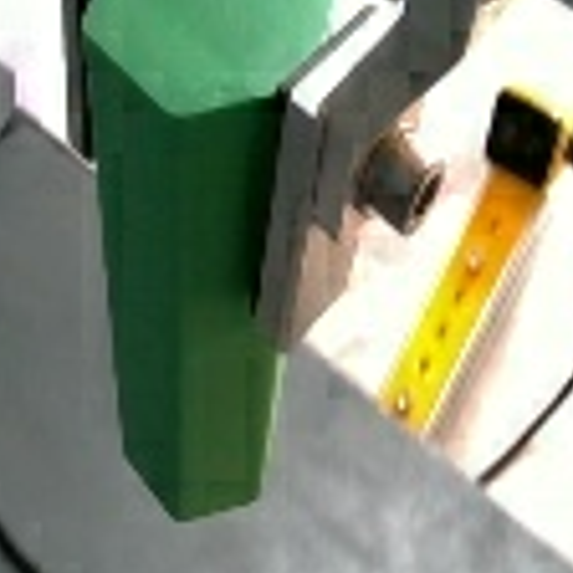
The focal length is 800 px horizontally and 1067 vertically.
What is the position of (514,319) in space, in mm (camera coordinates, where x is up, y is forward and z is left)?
(-18, 564, -148)

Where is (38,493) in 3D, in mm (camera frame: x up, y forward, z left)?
(-83, 409, 132)

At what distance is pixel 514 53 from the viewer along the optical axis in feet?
1.881

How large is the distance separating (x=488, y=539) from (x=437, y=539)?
0.087ft

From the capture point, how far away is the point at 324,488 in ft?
1.427

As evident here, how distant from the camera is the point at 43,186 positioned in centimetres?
56.5

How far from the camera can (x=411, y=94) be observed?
0.353ft

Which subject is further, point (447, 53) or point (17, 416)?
point (17, 416)

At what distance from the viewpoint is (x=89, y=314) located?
0.493 meters

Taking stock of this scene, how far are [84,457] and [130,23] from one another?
331 mm

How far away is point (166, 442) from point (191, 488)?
0.040 feet

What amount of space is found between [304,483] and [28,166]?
0.288 m

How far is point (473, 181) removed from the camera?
571 mm

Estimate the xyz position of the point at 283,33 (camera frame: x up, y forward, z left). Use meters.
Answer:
(0.028, 0.124, 0.001)

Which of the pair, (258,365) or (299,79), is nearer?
(299,79)

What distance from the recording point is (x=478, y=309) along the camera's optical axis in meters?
0.529

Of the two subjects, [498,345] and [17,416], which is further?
[498,345]

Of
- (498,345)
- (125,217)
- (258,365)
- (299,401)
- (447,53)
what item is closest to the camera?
(447,53)

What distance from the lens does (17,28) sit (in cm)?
79.5

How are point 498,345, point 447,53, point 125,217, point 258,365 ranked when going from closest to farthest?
1. point 447,53
2. point 125,217
3. point 258,365
4. point 498,345

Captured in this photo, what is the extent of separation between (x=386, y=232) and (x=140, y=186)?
1.539 feet

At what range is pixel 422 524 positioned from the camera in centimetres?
42.8

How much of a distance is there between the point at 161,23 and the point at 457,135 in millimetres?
473
